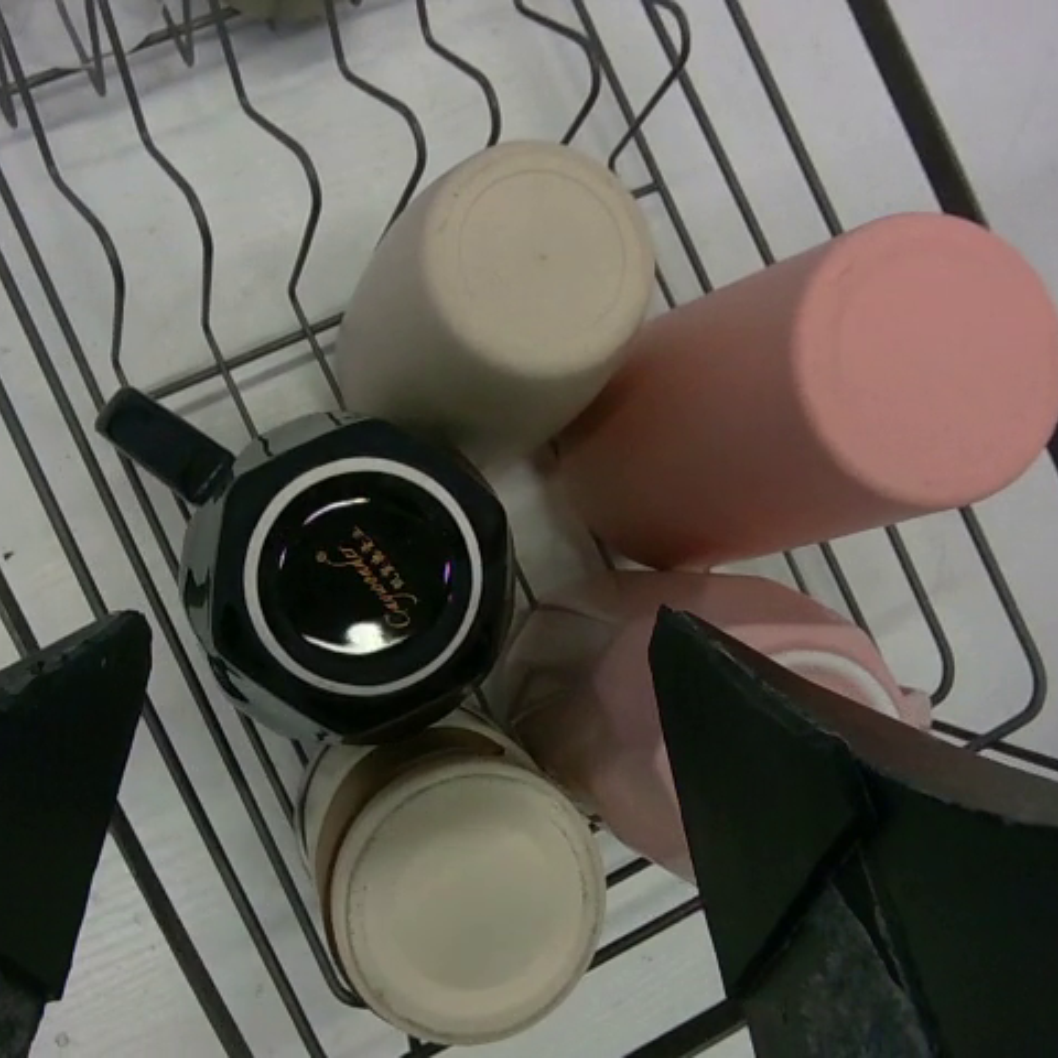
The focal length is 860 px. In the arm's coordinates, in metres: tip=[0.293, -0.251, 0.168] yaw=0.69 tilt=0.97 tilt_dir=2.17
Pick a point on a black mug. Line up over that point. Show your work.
Black mug: pixel (349, 552)
Going straight down, the gripper lands at: (382, 673)
Error right in the picture ~ -0.007 m
Error up in the picture ~ 0.024 m
Picture right, in the arm's axes = (cos(yaw), sin(yaw)) = (cos(0.69), sin(0.69)) = (0.771, 0.637)
Picture up, in the arm's axes = (-sin(yaw), cos(yaw)) = (-0.637, 0.771)
Move = error right * picture right + error up * picture up = -0.007 * (0.771, 0.637) + 0.024 * (-0.637, 0.771) = (-0.021, 0.014) m
Goal = tip + move = (0.293, -0.251) + (-0.021, 0.014) = (0.272, -0.237) m
Distance to move = sqrt((-0.021)**2 + 0.014**2) = 0.025 m
Lined up to begin with (within 0.02 m)? 0.025 >= 0.02, so no
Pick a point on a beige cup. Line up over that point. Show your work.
Beige cup: pixel (501, 298)
Going straight down, the gripper lands at: (382, 673)
Error right in the picture ~ 0.024 m
Error up in the picture ~ 0.078 m
Picture right, in the arm's axes = (cos(yaw), sin(yaw)) = (cos(0.69), sin(0.69)) = (0.771, 0.637)
Picture up, in the arm's axes = (-sin(yaw), cos(yaw)) = (-0.637, 0.771)
Move = error right * picture right + error up * picture up = 0.024 * (0.771, 0.637) + 0.078 * (-0.637, 0.771) = (-0.031, 0.075) m
Goal = tip + move = (0.293, -0.251) + (-0.031, 0.075) = (0.262, -0.176) m
Distance to move = sqrt((-0.031)**2 + 0.075**2) = 0.081 m
Lined up to begin with (within 0.02 m)? 0.081 >= 0.02, so no
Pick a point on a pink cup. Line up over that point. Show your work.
Pink cup: pixel (580, 693)
Going straight down, the gripper lands at: (382, 673)
Error right in the picture ~ 0.055 m
Error up in the picture ~ -0.006 m
Picture right, in the arm's axes = (cos(yaw), sin(yaw)) = (cos(0.69), sin(0.69)) = (0.771, 0.637)
Picture up, in the arm's axes = (-sin(yaw), cos(yaw)) = (-0.637, 0.771)
Move = error right * picture right + error up * picture up = 0.055 * (0.771, 0.637) + (-0.006) * (-0.637, 0.771) = (0.046, 0.030) m
Goal = tip + move = (0.293, -0.251) + (0.046, 0.030) = (0.339, -0.221) m
Distance to move = sqrt(0.046**2 + 0.030**2) = 0.055 m
Lined up to begin with (within 0.02 m)? 0.055 >= 0.02, so no
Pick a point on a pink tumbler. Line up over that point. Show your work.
Pink tumbler: pixel (869, 384)
Going straight down, the gripper lands at: (382, 673)
Error right in the picture ~ 0.093 m
Error up in the picture ~ 0.056 m
Picture right, in the arm's axes = (cos(yaw), sin(yaw)) = (cos(0.69), sin(0.69)) = (0.771, 0.637)
Picture up, in the arm's axes = (-sin(yaw), cos(yaw)) = (-0.637, 0.771)
Move = error right * picture right + error up * picture up = 0.093 * (0.771, 0.637) + 0.056 * (-0.637, 0.771) = (0.036, 0.102) m
Goal = tip + move = (0.293, -0.251) + (0.036, 0.102) = (0.329, -0.149) m
Distance to move = sqrt(0.036**2 + 0.102**2) = 0.108 m
Lined up to begin with (within 0.02 m)? 0.108 >= 0.02, so no
